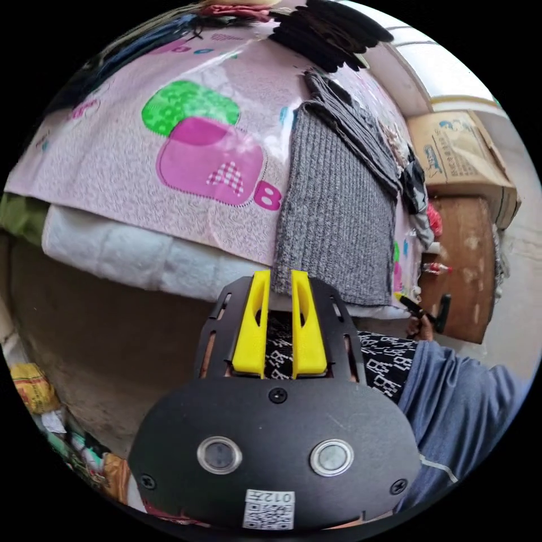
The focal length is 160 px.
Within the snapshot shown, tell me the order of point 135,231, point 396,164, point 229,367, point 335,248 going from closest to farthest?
point 229,367 → point 135,231 → point 335,248 → point 396,164

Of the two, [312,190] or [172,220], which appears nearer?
[172,220]

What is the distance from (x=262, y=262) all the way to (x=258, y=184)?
4.74 inches

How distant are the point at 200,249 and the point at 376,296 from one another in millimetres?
512

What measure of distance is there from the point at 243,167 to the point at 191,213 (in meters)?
0.10

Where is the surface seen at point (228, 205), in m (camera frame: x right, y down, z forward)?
(-0.061, -0.094, 0.197)

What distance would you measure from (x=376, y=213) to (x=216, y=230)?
19.11 inches

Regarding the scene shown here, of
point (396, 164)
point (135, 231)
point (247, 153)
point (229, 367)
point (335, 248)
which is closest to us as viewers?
point (229, 367)

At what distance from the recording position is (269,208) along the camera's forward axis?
233mm

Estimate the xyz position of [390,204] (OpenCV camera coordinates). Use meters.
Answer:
(0.456, -0.278, 0.484)

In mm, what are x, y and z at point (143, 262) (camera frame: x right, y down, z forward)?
(-159, -17, 156)

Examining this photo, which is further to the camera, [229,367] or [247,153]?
[247,153]

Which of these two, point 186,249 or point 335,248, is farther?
point 335,248

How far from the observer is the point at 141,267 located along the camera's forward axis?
15.7 cm

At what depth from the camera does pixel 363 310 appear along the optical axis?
1.427ft

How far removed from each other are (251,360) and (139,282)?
0.632 ft

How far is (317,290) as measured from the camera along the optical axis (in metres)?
0.10

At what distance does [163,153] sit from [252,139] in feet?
0.46

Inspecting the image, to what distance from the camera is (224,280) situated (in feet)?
0.70

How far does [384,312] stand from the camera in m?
0.57

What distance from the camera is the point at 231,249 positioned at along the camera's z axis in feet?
0.68

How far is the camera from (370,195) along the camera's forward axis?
0.40 metres

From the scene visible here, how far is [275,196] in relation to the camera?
23.7 cm
